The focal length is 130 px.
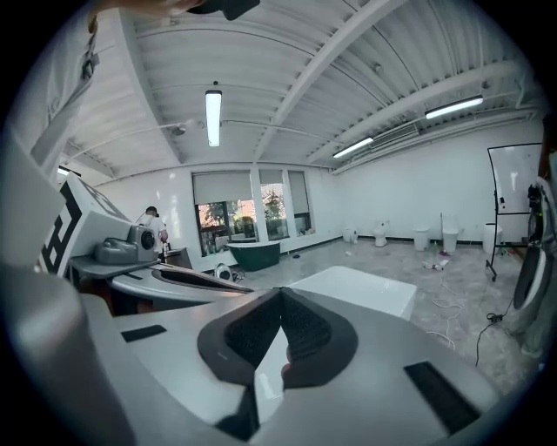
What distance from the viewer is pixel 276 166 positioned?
367.8 centimetres

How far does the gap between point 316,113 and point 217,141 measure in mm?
1805

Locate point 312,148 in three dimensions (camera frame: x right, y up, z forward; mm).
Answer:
(824, 2111, 3255)

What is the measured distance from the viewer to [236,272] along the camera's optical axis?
2.765m

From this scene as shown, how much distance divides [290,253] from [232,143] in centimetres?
323.0

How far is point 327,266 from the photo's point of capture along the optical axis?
252.9cm

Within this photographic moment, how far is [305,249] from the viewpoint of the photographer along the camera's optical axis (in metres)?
4.009

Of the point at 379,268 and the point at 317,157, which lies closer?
the point at 379,268

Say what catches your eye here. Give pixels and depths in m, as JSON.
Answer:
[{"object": "tub", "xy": [357, 287], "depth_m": 0.952}]

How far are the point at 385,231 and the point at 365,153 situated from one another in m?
2.297

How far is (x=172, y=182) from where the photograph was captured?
2.497m

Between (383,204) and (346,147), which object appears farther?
(383,204)

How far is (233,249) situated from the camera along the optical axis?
2.674 metres

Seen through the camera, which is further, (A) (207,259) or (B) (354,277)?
(A) (207,259)

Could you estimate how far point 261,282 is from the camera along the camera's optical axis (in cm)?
224.3

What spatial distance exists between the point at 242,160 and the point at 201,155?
99.8cm

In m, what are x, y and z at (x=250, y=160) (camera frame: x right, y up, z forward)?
(-0.821, 1.670, 3.136)

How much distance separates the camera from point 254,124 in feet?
5.827
